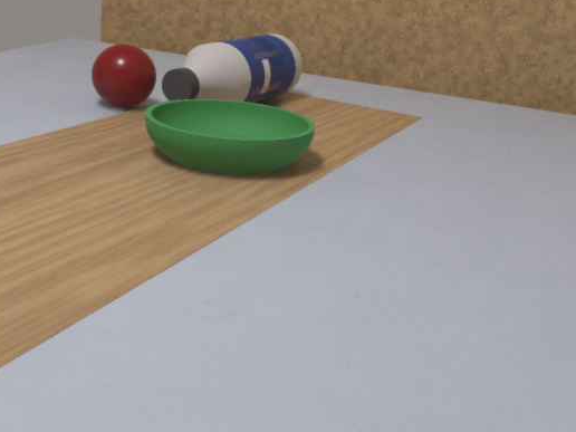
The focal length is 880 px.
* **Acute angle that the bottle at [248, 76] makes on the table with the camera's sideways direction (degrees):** 64
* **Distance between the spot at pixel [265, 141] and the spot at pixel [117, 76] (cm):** 21.2
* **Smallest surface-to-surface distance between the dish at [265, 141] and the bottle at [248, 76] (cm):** 3.1
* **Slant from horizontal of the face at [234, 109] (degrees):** 81
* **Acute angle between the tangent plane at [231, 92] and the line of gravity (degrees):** 12
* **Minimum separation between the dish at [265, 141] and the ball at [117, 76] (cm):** 7.9
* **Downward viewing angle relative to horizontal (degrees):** 19
